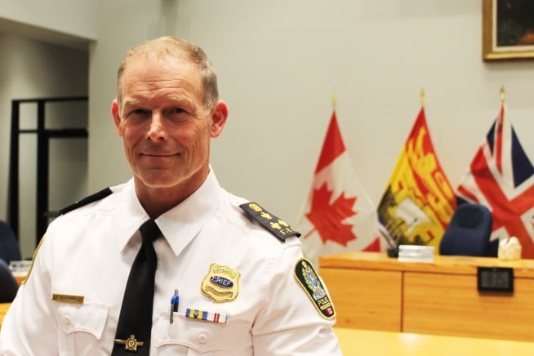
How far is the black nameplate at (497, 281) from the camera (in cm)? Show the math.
Opposite edges: (477, 278), (513, 278)
Actual size ≈ 20.7 cm
Size in the image = 513 - 477 = 36 px
Focal length ≈ 790 px
Depth = focal length * actual size / size in the image = 790 * 20.7 / 36 = 454.2 cm
